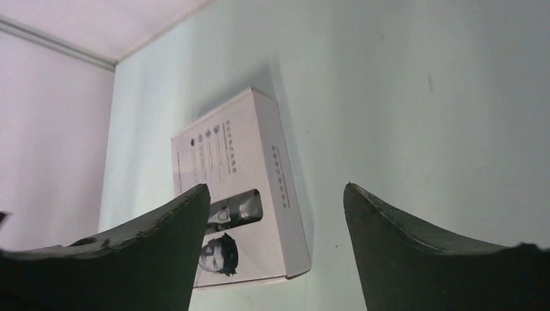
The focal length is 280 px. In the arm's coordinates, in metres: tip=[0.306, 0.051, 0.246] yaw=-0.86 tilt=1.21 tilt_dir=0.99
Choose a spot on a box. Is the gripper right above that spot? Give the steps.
Box: pixel (229, 155)
Going straight down, the gripper lands at: (393, 207)
Offset right in the picture ~ -0.218 m
Offset up in the picture ~ 0.083 m
Picture right, in the arm's axes = (cos(yaw), sin(yaw)) = (cos(-0.86), sin(-0.86)) = (0.652, -0.758)
Picture up, in the arm's axes = (-sin(yaw), cos(yaw)) = (0.758, 0.652)
Move = offset right * picture right + offset up * picture up = -0.218 * (0.652, -0.758) + 0.083 * (0.758, 0.652) = (-0.079, 0.219) m
New position = tip + move = (0.306, 0.051) + (-0.079, 0.219) = (0.227, 0.270) m
Distance to move = sqrt((-0.079)**2 + 0.219**2) = 0.233 m
Lined up (within 0.02 m)? 0.233 >= 0.02, so no
